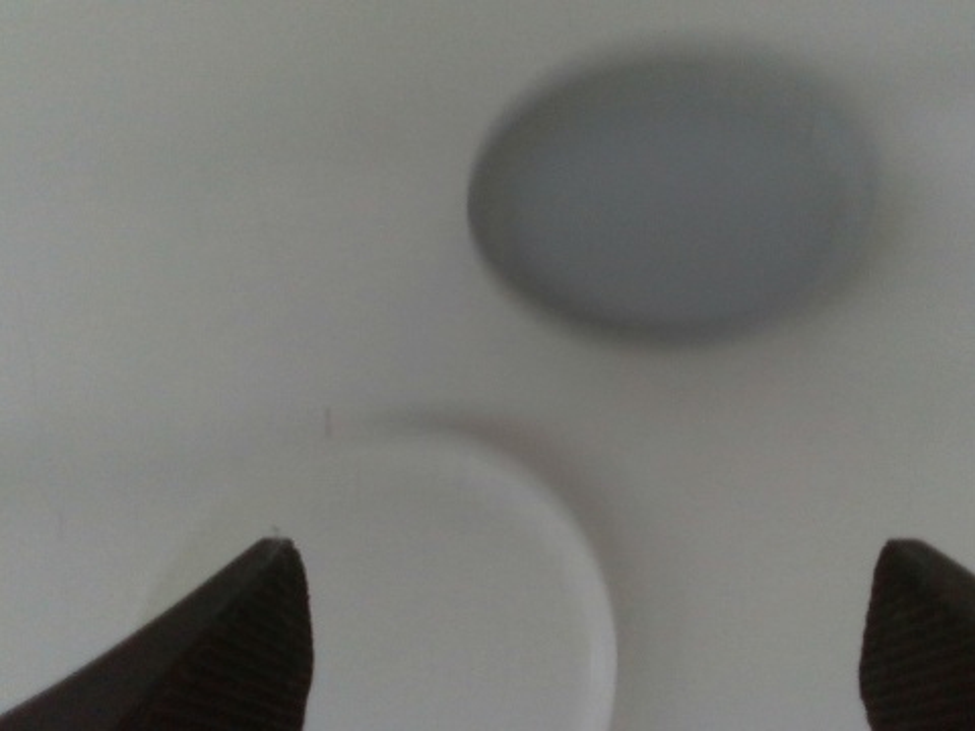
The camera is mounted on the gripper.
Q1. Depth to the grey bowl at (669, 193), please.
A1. Its depth is about 43.8 centimeters.

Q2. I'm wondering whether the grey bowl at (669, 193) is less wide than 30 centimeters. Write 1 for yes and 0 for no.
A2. 1

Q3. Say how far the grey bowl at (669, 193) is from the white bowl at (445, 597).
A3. I get 21.5 centimeters.

